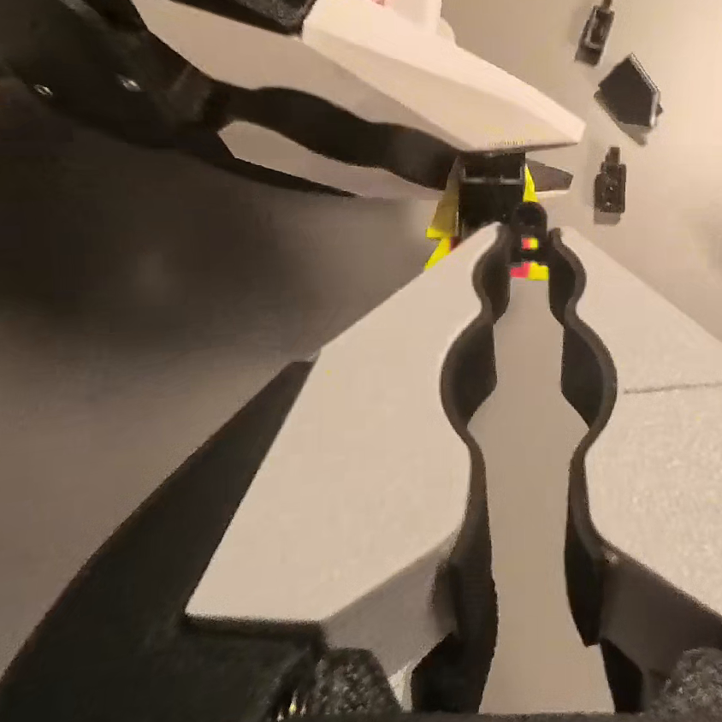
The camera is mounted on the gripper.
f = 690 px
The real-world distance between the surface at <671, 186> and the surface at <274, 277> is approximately 13.2 cm.
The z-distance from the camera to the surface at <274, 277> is 22.9 cm.
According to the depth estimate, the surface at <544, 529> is 20.0 cm from the camera.
